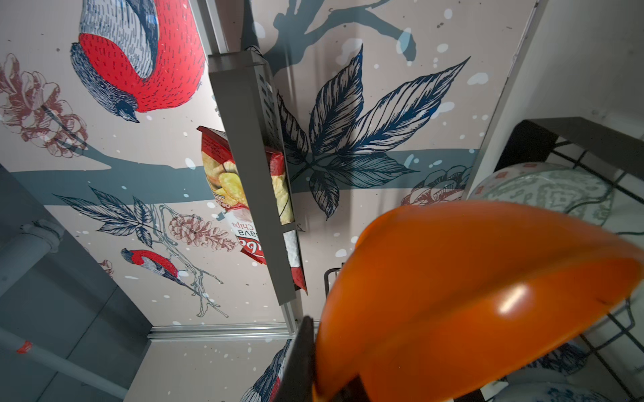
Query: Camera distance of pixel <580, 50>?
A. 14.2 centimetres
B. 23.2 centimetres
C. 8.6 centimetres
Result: B. 23.2 centimetres
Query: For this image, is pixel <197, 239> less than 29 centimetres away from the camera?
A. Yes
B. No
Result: B. No
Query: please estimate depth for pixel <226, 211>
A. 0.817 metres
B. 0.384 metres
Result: B. 0.384 metres
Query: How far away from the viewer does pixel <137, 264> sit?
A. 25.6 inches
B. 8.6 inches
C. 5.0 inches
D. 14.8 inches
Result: A. 25.6 inches
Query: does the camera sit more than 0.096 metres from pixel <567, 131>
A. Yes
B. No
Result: A. Yes
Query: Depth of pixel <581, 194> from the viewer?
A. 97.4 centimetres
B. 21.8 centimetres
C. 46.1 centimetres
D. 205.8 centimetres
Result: B. 21.8 centimetres
